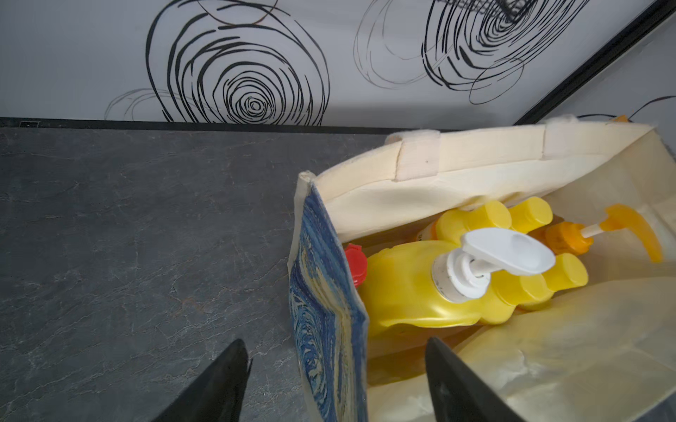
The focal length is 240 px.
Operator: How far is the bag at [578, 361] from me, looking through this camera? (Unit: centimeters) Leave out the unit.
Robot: 17.5
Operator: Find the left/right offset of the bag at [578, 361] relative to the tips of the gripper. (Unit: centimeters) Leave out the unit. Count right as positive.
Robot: 18.1
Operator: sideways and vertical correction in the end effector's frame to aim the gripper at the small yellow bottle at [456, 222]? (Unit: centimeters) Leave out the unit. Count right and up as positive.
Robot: [11.9, -2.4]
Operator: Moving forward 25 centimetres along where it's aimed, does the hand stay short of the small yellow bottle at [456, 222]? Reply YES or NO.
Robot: NO
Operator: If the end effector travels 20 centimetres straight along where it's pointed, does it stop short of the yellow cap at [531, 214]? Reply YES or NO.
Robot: NO
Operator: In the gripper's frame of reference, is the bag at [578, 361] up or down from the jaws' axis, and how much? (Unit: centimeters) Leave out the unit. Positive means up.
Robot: -8.3
